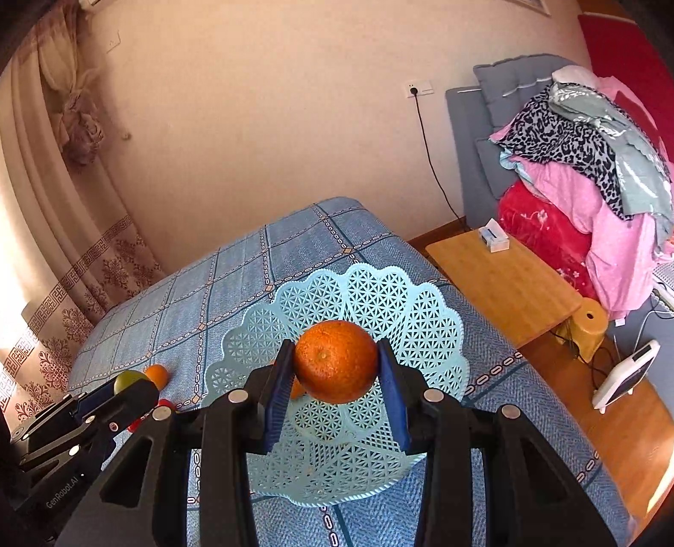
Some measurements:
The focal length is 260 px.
depth from camera for the pale blue lattice basket at 428,321
(in inches) -> 7.7
the depth at the large orange at 335,361, in inches? -> 3.9
Depth estimate for pixel 276,255, please. (in inches) -> 16.9
